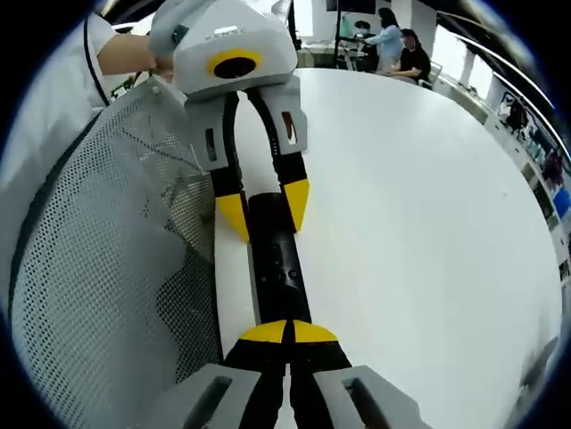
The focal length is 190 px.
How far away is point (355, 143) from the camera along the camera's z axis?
24.9cm

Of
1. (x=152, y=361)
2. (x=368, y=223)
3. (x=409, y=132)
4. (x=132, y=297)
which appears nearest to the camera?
(x=152, y=361)

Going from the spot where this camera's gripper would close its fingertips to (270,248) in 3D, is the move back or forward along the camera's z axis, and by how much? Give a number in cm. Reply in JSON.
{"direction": "forward", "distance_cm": 3.3}

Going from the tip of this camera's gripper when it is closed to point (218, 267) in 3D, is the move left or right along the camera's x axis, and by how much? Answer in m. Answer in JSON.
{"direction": "left", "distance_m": 0.075}

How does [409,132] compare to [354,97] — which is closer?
[409,132]

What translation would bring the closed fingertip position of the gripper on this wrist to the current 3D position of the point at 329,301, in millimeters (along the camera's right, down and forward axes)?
(24, 5, 19)

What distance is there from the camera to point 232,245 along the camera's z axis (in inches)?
6.87

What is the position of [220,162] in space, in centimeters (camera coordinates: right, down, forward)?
(-5.3, -5.3, 13.7)

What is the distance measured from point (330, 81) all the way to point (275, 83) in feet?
1.53

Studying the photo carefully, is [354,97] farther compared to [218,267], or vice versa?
[354,97]

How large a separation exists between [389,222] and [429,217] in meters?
0.06

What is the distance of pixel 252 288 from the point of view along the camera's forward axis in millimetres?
154

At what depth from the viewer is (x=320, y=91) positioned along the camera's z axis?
368mm

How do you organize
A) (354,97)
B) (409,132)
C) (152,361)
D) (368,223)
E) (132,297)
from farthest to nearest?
(354,97)
(409,132)
(368,223)
(132,297)
(152,361)

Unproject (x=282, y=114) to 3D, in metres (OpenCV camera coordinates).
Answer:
(-0.003, -0.088, 0.127)

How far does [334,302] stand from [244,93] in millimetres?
484

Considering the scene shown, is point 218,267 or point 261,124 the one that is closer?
point 218,267

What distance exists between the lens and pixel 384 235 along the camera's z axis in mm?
173

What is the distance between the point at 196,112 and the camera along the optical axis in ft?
0.38

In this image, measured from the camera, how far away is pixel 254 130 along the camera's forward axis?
0.27m

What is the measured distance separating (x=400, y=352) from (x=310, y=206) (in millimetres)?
169

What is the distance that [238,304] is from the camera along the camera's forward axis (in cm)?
14.7

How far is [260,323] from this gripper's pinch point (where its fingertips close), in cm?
4.0

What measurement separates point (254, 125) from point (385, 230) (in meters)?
0.26

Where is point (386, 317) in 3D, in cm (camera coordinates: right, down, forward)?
(8.7, 7.7, 13.5)

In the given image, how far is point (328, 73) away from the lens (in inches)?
18.80

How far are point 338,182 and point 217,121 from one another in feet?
0.48
